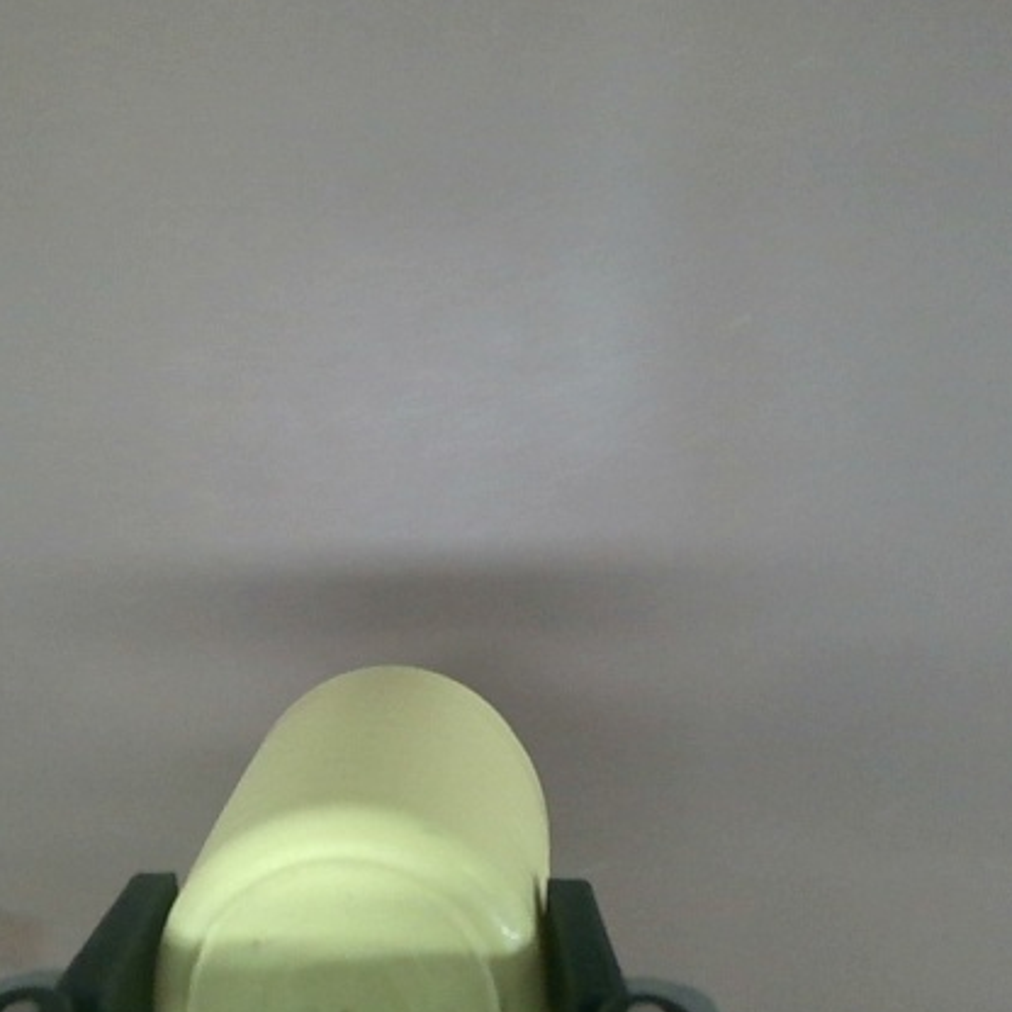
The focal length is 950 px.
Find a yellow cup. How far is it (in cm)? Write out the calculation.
Pixel: (351, 964)
Edges: (171, 913), (538, 913)
Apparent span = 538 - 171 = 367 px
Physical span ≈ 5.3 cm
Depth = focal length · physical span / apparent span = 950 · 5.3 / 367 = 13.7 cm
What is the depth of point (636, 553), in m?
0.35
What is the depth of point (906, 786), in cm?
35.5
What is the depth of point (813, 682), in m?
0.35
